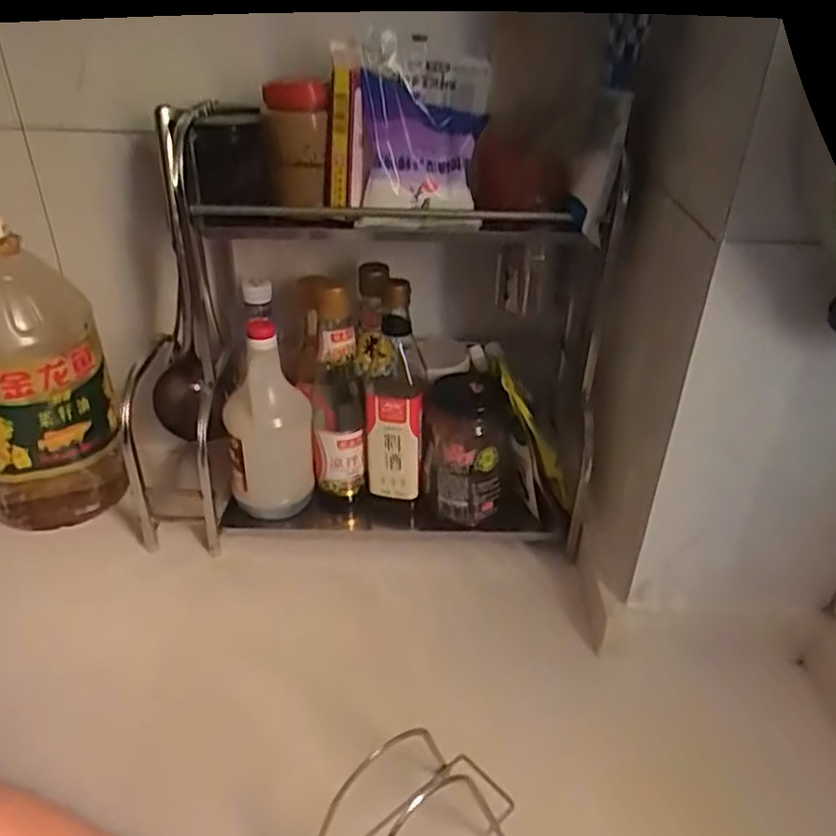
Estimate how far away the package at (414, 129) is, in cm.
59.2
